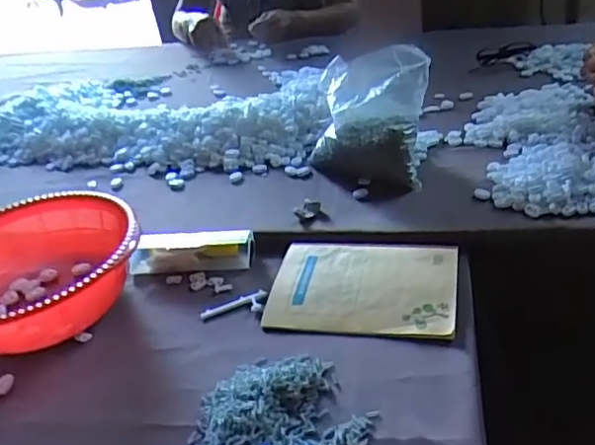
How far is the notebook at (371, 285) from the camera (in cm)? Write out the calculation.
Edge pixels: (272, 284), (457, 294)
Real size ≈ 21.0 cm
Size in pixels = √((457 − 272)² + (294 − 284)²) = 185 px
Focal length ≈ 580 px
Depth = focal length × real size / size in pixels = 580 × 21.0 / 185 = 65.8 cm
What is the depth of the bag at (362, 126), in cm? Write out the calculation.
Edge pixels: (407, 44), (407, 189)
Real size ≈ 21.3 cm
Size in pixels = 189 − 44 = 145 px
Depth = focal length × real size / size in pixels = 580 × 21.3 / 145 = 85.2 cm
